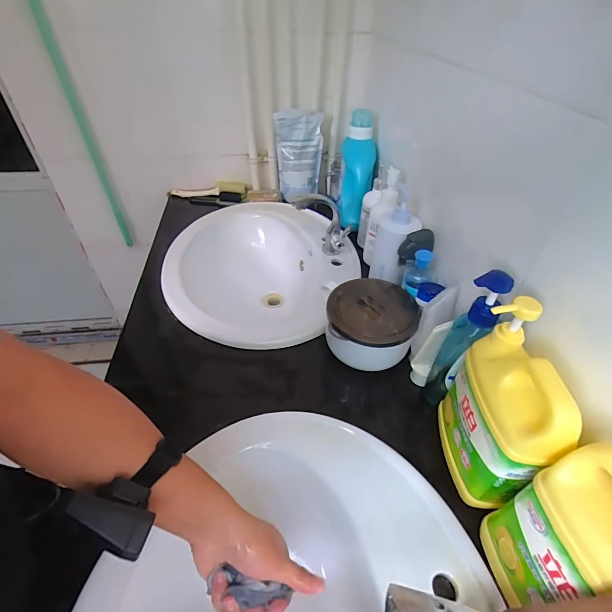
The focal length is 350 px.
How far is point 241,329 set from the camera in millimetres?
674

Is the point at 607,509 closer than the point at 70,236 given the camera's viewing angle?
Yes

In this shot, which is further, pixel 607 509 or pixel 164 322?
pixel 164 322

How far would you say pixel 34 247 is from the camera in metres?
1.358

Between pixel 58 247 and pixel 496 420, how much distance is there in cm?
156.9

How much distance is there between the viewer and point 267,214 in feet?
3.294

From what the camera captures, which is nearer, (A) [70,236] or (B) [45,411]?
(B) [45,411]

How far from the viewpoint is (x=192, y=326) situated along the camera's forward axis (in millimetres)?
693

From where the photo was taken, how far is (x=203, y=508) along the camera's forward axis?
35.1cm

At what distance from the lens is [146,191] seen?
114.7 centimetres

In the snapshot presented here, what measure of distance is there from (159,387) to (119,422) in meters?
0.268

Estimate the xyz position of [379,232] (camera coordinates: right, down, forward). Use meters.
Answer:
(0.144, -0.143, 0.684)

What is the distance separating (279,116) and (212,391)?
73.4 cm

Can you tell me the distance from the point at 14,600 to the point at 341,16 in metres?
1.062

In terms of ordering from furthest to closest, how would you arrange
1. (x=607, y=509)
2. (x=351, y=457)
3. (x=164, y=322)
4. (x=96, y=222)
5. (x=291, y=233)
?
(x=96, y=222), (x=291, y=233), (x=164, y=322), (x=351, y=457), (x=607, y=509)

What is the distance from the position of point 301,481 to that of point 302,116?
2.774 feet

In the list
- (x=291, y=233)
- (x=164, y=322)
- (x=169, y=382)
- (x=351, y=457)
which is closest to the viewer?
(x=351, y=457)

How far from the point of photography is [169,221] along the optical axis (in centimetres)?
99.1

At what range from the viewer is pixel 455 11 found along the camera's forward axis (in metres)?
0.669

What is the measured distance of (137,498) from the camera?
304 millimetres

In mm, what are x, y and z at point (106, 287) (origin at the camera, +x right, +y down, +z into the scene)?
(-855, -77, 1507)

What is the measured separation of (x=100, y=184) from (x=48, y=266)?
1.645 ft

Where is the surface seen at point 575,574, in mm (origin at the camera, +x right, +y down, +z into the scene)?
(224, 223, 292)
